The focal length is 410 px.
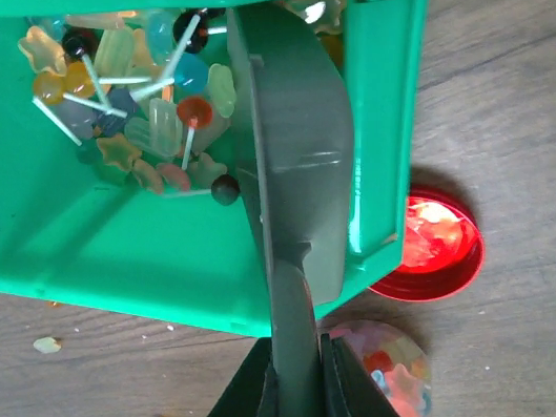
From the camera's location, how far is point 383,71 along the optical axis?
10.9cm

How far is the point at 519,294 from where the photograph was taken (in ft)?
0.666

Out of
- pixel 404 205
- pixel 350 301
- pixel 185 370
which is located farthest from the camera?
pixel 185 370

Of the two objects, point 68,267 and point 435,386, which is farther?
point 435,386

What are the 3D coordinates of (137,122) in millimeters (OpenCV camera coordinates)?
(-63, -39, 186)

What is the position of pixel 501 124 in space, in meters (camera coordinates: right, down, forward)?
(0.089, -0.033, 0.158)

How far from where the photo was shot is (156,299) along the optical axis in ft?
0.490

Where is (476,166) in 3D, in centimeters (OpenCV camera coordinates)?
(8.5, -1.8, 17.1)

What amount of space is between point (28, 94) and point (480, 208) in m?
0.208

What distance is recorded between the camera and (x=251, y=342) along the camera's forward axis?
0.292 meters

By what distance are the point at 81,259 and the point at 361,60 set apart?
135 mm

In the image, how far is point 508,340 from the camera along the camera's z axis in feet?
0.732

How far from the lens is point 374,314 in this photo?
24.1cm

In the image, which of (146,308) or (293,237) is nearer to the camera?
(293,237)

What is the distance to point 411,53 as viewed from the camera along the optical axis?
0.111 metres

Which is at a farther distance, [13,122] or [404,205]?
[13,122]

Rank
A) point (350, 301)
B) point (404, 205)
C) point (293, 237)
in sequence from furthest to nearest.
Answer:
point (350, 301) → point (404, 205) → point (293, 237)

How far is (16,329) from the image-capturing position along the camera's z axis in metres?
0.382

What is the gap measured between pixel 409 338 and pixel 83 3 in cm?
22.2

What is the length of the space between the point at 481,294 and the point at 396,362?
58 mm

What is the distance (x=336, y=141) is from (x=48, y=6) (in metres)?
0.077

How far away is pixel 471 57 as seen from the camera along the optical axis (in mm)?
148

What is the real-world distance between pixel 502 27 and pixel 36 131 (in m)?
0.196
